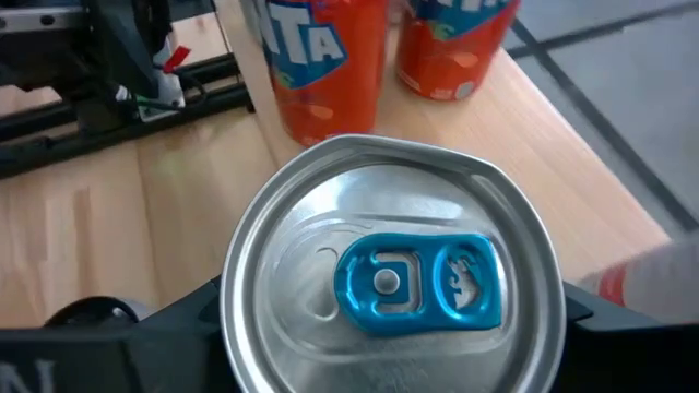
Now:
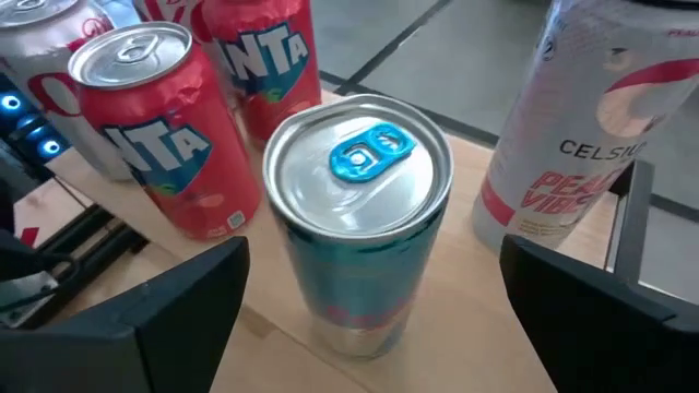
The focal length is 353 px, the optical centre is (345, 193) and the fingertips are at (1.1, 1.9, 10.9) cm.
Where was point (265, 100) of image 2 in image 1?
[431, 33]
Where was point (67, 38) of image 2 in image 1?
out of view
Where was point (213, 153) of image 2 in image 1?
[344, 66]
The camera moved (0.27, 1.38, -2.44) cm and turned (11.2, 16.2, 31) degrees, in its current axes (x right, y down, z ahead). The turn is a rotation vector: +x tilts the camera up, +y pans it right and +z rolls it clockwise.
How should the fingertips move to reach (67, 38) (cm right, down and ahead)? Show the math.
Match in image 1: out of view, so can't triangulate
Estimated depth: about 19.3 cm
Right of the camera: about -15.4 cm
Down from the camera: about -8.6 cm
Offset = (right, down, depth) - fingertips = (-15.4, -8.6, 19.3) - (1.1, 1.9, 10.9) = (-16.5, -10.5, 8.4) cm
Is that point where the fingertips would close? no
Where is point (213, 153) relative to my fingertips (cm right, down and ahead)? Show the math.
Match in image 1: (344, 66)
Lens distortion: small
Without the rotation = (344, 66) rotated by (-11.2, -16.2, -31) degrees = (199, 177)
Parallax in y = 177 - 153 = 24 px
Pixels from centre = 177 - 193 = -16 px
Depth = (focal length * move down - pixels from centre * move ahead) / parallax = (353 * 1.38 - (-16) * (-2.44)) / 24 = (487.14 - 39.04) / 24 = 448.1 / 24 = 18.7 cm
Right of the camera = (x - centre x) * depth / focal length = (213 - 345) * 18.7 / 353 = -7.0 cm
Down from the camera = (y - centre y) * depth / focal length = (153 - 193) * 18.7 / 353 = -2.1 cm
Offset = (right, down, depth) - fingertips = (-7.0, -2.1, 18.7) - (1.1, 1.9, 10.9) = (-8.1, -4.0, 7.8) cm
Is that point where the fingertips would close? no
